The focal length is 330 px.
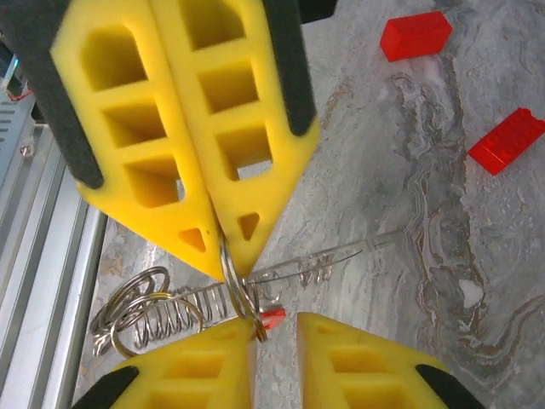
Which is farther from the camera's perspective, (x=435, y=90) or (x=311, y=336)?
(x=435, y=90)

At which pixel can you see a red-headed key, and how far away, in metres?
[273,319], 0.241 metres

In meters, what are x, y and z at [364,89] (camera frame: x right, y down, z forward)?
(0.092, -0.117, 0.336)

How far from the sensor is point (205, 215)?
7.1 cm

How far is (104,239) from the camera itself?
0.269 m

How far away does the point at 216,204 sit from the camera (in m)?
0.071

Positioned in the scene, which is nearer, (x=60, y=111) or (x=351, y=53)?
(x=60, y=111)

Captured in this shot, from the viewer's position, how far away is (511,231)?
27.7cm

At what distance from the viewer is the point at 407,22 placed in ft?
1.091

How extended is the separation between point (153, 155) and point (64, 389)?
24.2 cm

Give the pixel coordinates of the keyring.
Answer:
(183, 311)

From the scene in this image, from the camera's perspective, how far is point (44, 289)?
0.253 metres

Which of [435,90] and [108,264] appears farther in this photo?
[435,90]

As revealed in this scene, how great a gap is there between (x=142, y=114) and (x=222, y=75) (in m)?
0.019

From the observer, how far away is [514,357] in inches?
9.38

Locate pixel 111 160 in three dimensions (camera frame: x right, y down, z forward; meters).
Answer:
(-0.032, -0.009, 0.066)

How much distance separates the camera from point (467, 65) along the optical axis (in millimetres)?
352

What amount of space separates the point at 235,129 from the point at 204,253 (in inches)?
1.11

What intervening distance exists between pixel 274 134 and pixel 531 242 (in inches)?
11.85
